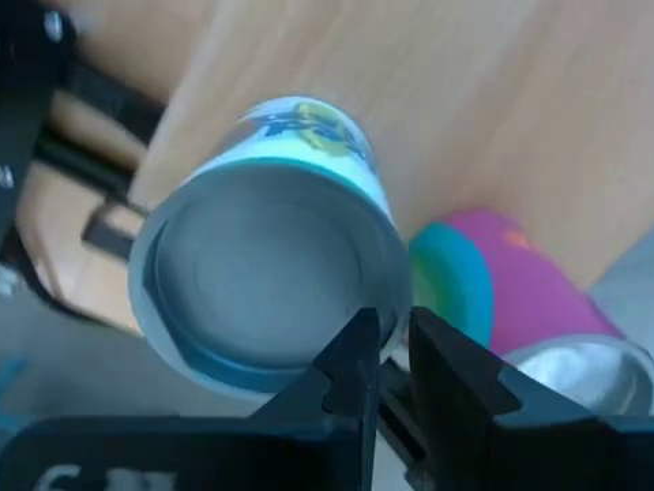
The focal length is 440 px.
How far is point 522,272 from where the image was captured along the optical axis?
0.135 m

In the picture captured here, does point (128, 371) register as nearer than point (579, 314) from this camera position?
No

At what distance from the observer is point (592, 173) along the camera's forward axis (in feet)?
0.584

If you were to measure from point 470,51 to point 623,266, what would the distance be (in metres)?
1.438

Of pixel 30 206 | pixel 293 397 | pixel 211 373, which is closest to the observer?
pixel 293 397

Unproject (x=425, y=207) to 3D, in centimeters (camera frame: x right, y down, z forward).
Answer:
(4.2, -1.6, 18.5)

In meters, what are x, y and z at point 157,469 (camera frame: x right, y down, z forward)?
(-0.014, 0.019, 0.037)

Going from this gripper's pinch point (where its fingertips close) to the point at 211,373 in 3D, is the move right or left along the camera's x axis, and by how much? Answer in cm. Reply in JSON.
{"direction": "left", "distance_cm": 4.5}

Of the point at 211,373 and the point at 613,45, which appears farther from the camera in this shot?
the point at 613,45

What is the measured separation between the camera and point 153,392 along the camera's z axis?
62.41 inches

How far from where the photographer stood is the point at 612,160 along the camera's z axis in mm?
175

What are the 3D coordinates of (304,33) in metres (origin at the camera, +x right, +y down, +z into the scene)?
(-0.008, -0.073, 0.153)

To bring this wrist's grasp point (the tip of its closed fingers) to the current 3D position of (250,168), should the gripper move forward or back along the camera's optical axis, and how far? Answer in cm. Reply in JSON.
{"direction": "back", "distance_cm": 1.7}

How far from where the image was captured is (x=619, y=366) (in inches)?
4.60

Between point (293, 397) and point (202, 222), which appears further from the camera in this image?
point (202, 222)

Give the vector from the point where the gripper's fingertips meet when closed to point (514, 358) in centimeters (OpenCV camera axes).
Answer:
(3.4, 0.9, 0.4)

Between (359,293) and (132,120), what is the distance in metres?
0.244

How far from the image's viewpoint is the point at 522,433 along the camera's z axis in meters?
0.047

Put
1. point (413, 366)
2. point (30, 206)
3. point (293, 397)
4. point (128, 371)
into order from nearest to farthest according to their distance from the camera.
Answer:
point (293, 397) < point (413, 366) < point (30, 206) < point (128, 371)

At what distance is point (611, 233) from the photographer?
7.54 inches

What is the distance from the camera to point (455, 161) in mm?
175

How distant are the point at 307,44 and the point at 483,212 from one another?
95mm

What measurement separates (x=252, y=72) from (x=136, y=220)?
0.081 m

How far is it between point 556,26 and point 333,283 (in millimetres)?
123

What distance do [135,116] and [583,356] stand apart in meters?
0.289

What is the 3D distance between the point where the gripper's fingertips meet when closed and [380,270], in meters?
0.014

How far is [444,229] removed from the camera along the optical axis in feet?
0.574
